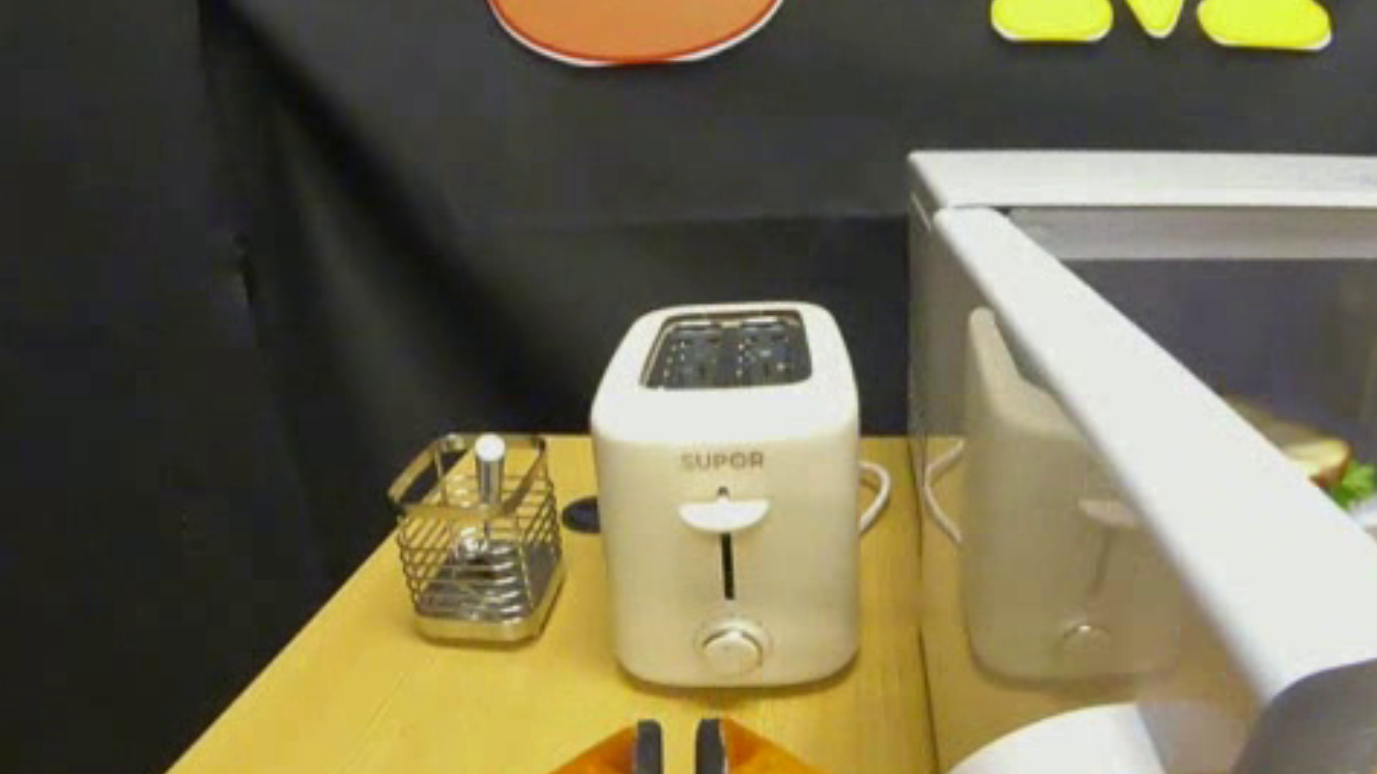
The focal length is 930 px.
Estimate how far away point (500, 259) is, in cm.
75.6
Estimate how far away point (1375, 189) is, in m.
0.382
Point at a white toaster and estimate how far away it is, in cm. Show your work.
Location: (723, 415)
Edges: (601, 502), (859, 489)
Span in the image = √((859 − 601)² + (502 − 489)²) = 258 px
True span ≈ 10.7 cm
Depth = focal length × true span / span in the image = 930 × 10.7 / 258 = 38.6 cm
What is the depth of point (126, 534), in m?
0.631
